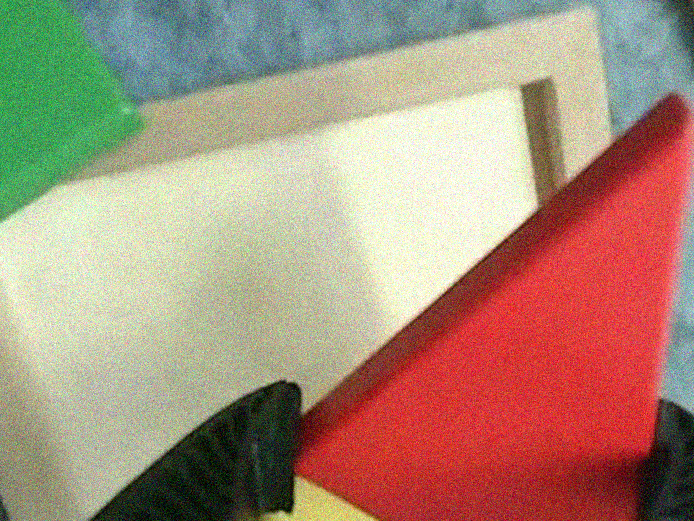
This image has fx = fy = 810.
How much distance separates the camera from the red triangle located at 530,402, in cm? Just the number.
10.1
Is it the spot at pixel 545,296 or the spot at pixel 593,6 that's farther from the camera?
spot at pixel 593,6
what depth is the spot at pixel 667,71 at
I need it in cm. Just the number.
15.0
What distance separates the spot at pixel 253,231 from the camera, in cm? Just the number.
14.7
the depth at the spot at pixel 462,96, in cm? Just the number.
13.9
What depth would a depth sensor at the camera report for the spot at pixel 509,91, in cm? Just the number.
14.3
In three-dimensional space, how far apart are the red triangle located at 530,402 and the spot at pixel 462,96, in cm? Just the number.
6.0
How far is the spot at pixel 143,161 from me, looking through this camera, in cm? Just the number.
13.7
